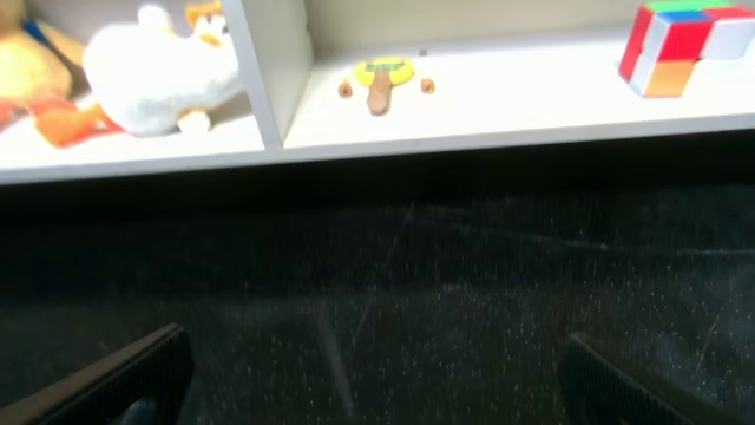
1. What lateral offset do the fingertips have to make up to be aligned with the colour cube?
A. 18.9 cm to the right B. 18.9 cm to the left
A.
2. Which way, and how far, should the hand shift sideways to be centered on the white duck plush?
A. 14.2 cm to the right B. 14.2 cm to the left
B.
3. Relative to the gripper's current aim, how far over and up or down is the small wooden toy @ (383,72)?
A. 0.2 cm to the right and 2.8 cm up B. 0.2 cm to the right and 2.8 cm down
A.
4. how far do I still have to push forward to be even with the small wooden toy @ (383,72)
A. 17.6 cm B. 12.0 cm C. 25.8 cm D. 37.7 cm
C.
5. how much further forward from fingertips to the white duck plush
A. 18.5 cm B. 40.4 cm C. 27.3 cm
A.
6. How far forward of the tool tip is the colour cube, along the tool axis?
A. 36.0 cm B. 10.6 cm C. 5.7 cm D. 19.5 cm
D.
